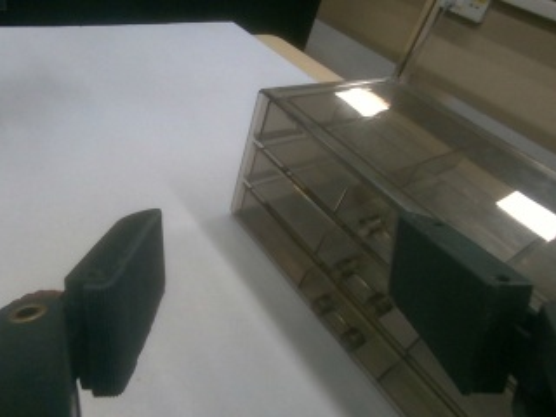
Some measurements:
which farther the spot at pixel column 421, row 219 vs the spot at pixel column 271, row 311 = The spot at pixel column 271, row 311.
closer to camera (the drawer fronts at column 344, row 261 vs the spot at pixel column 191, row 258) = The drawer fronts at column 344, row 261.
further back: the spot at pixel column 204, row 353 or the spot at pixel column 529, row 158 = The spot at pixel column 529, row 158.
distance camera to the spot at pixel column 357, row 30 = 180.0 cm.
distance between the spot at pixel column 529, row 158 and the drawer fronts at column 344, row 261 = 13.7 cm.
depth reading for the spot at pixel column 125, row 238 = 7.6 cm.
